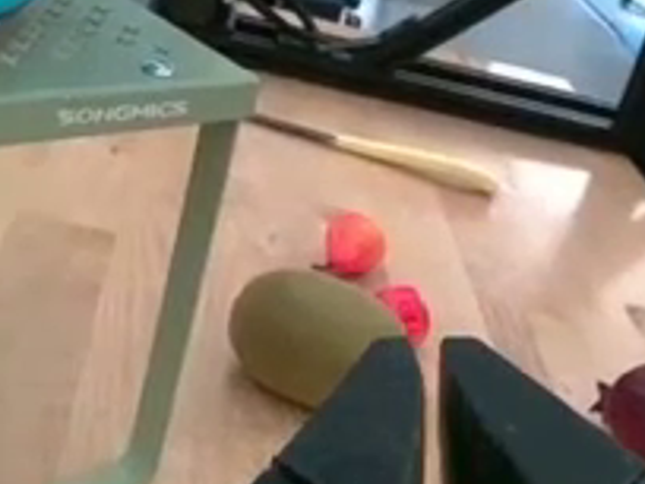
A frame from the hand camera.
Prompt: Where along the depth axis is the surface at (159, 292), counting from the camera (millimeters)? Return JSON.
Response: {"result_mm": 467}

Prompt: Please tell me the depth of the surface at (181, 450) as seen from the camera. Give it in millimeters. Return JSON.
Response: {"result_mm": 378}

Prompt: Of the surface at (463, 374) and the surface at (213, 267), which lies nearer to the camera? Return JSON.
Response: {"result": "surface at (463, 374)"}

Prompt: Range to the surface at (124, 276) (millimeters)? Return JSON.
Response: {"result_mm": 470}

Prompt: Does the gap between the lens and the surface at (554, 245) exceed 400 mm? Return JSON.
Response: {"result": true}

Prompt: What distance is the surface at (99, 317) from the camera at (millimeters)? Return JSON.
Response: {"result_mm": 437}

